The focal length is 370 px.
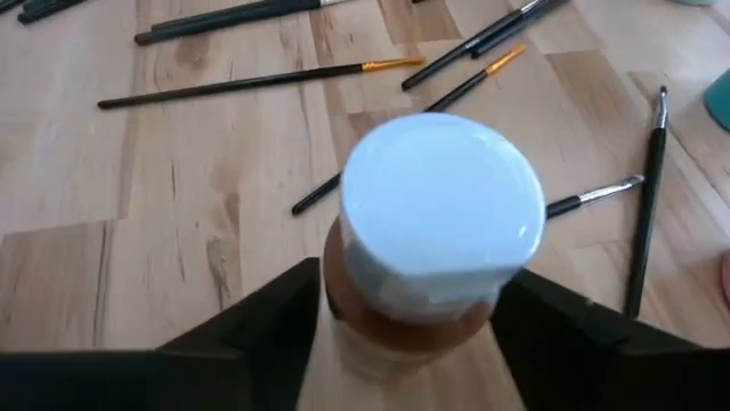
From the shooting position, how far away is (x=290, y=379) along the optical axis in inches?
3.02

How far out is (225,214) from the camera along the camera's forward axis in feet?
0.501

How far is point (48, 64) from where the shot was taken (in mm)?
188

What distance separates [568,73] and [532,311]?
183 mm

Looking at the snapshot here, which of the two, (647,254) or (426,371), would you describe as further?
(647,254)

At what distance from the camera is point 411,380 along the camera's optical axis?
0.414 feet

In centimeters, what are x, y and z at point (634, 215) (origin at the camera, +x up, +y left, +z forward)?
(-0.5, -11.9, 16.6)

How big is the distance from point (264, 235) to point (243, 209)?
0.016 metres

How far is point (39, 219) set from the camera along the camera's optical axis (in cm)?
14.6

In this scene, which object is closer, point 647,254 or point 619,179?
point 647,254

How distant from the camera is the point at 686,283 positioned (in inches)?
5.95

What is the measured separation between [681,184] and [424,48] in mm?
148

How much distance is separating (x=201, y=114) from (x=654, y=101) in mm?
242

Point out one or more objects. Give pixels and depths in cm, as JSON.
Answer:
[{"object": "small brown paint bottle", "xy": [429, 257], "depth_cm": 4.8}]

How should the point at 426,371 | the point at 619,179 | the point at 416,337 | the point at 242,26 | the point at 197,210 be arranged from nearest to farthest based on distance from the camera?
1. the point at 416,337
2. the point at 426,371
3. the point at 197,210
4. the point at 619,179
5. the point at 242,26

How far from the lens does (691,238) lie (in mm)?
162

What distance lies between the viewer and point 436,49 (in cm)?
21.4

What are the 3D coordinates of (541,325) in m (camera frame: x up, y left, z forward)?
(-0.025, -0.035, 0.075)
